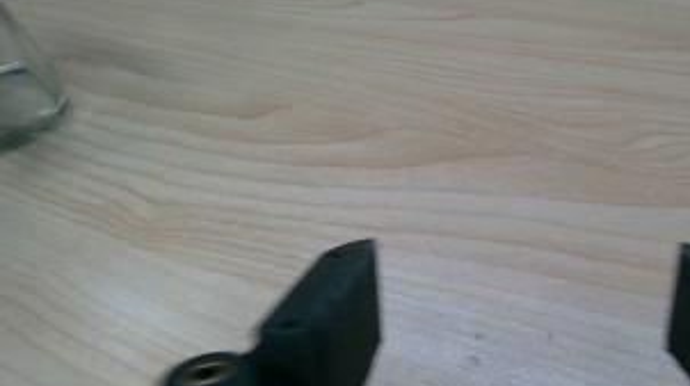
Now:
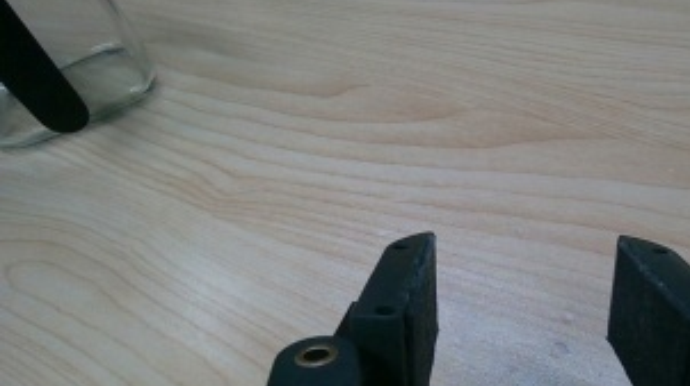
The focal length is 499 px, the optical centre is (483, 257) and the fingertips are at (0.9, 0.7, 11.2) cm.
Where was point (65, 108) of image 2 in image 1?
out of view
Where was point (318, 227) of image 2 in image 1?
[240, 252]
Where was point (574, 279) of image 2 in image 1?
[488, 295]
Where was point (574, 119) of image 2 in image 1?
[492, 137]
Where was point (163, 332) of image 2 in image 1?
[78, 367]
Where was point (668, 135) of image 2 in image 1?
[579, 151]
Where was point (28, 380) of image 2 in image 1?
out of view
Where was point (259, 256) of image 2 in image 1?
[180, 285]
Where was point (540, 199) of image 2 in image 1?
[458, 217]
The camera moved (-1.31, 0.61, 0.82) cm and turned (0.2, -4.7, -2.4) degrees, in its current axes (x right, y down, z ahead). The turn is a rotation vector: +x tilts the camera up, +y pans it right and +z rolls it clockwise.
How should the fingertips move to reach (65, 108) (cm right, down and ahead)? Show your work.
Match in image 1: out of view, so can't triangulate
Depth: about 20.6 cm
Right of the camera: about -17.5 cm
Down from the camera: about -6.2 cm
Offset = (right, down, depth) - fingertips = (-17.5, -6.2, 20.6) - (0.9, 0.7, 11.2) = (-18.4, -6.9, 9.4) cm
Would the fingertips close on that exact spot? no
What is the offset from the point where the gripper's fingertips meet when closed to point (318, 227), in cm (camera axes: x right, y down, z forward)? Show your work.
Match in image 1: (240, 252)
Lens distortion: small
With the camera's turn undone = (240, 252) rotated by (-0.2, 4.7, 2.4) degrees = (289, 245)
Disparity in x = 289 - 318 = -29 px
Pixels from centre = 289 - 483 = -194 px
Depth = (focal length * move right - pixels from centre * move ahead) / disparity = (499 * (-1.31) - (-194) * 0.82) / (-29) = (-653.69 - (-159.08)) / (-29) = -494.61 / (-29) = 17.1 cm
Right of the camera = (x - centre x) * depth / focal length = (318 - 483) * 17.1 / 499 = -5.7 cm
Down from the camera = (y - centre y) * depth / focal length = (227 - 257) * 17.1 / 499 = -1.0 cm
Offset = (right, down, depth) - fingertips = (-5.7, -1.0, 17.1) - (0.9, 0.7, 11.2) = (-6.6, -1.7, 5.9) cm
Would the fingertips close on that exact spot? no
